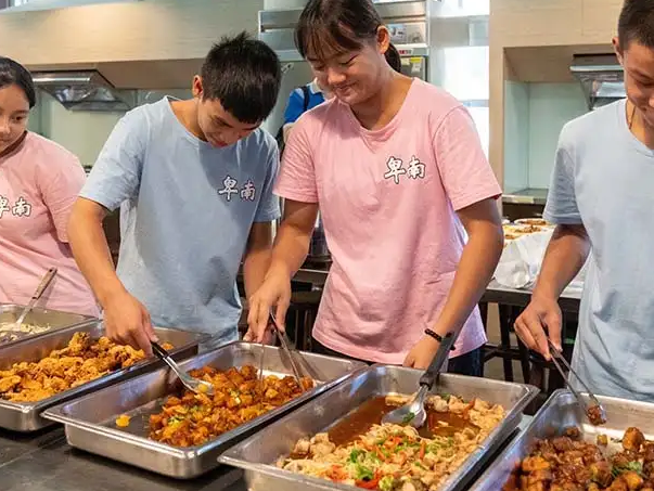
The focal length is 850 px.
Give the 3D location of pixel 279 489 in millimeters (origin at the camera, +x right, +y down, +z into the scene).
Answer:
(-70, 357, 1251)

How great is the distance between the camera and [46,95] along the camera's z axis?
856 cm

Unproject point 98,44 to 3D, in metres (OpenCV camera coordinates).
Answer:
(-2.01, -1.76, 7.37)

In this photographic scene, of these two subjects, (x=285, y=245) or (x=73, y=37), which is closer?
(x=285, y=245)

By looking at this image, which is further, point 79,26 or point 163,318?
point 79,26

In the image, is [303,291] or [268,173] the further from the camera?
[303,291]

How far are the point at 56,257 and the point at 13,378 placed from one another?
78 centimetres

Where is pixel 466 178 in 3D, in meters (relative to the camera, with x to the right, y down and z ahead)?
(0.29, -0.14, 1.79)

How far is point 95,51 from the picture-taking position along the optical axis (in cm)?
739

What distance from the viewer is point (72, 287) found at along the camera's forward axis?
7.97 feet

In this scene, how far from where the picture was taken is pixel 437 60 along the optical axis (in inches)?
237

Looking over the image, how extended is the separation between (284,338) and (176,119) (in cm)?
61

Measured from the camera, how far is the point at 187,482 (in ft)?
4.39

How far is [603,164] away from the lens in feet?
5.49

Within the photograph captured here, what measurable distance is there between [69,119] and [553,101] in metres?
4.81

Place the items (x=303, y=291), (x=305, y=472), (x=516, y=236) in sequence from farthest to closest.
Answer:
(x=303, y=291)
(x=516, y=236)
(x=305, y=472)

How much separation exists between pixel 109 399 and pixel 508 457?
2.42ft

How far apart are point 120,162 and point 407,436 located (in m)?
0.96

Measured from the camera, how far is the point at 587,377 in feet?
5.76

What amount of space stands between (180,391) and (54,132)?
7.37m

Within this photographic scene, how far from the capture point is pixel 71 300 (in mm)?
2422

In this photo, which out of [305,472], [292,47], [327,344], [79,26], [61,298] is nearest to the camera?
[305,472]

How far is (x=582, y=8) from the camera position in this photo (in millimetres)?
5502
